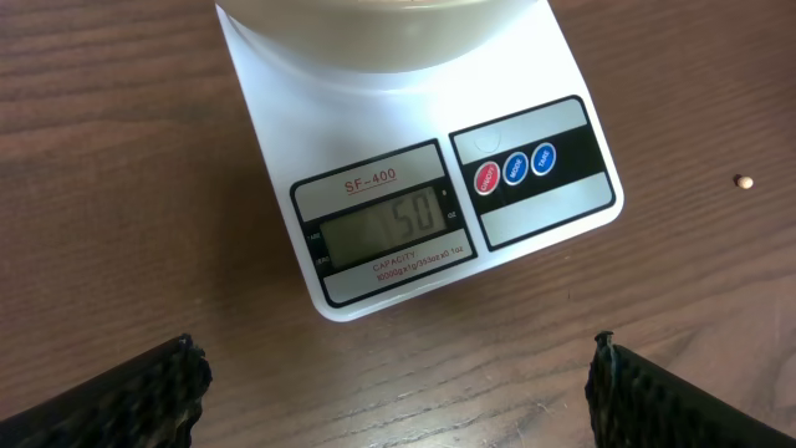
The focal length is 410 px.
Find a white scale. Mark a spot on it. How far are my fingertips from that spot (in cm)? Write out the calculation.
Where the fingertips would meet: pixel (397, 367), depth ≈ 9.5 cm
White scale: pixel (423, 187), depth ≈ 17.4 cm
Forward = object depth - fingertip depth = 17.4 - 9.5 = 7.9 cm
Right of the fingertips ≈ 1.1 cm
Down from the fingertips ≈ -5.0 cm
Straight-line distance = √(forward² + right² + down²) = √(7.9² + 1.1² + (-5.0)²) = 9.4 cm
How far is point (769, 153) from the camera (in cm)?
21.6
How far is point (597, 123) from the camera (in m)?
0.19
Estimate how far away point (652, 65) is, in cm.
21.9
